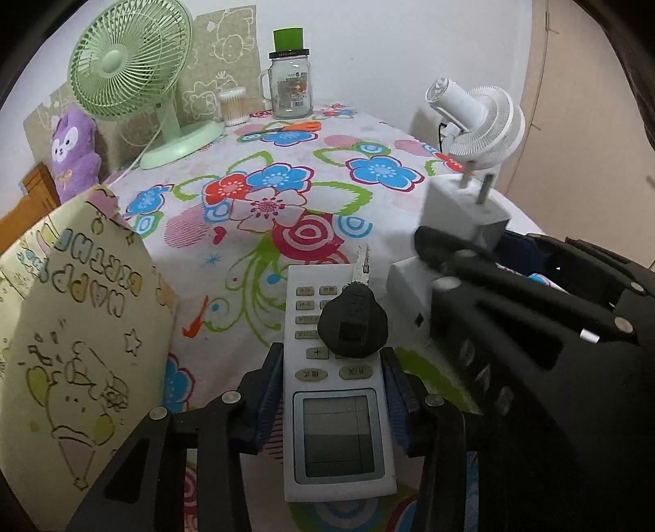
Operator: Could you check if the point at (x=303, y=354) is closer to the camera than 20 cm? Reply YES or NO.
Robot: YES
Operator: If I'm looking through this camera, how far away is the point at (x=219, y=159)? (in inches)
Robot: 11.2 in
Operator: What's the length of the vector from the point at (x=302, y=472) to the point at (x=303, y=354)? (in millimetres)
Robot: 50 mm
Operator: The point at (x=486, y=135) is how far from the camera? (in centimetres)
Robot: 45.8 cm
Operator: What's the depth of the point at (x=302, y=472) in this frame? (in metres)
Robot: 0.075 m
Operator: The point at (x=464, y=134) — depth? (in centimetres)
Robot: 51.9 cm
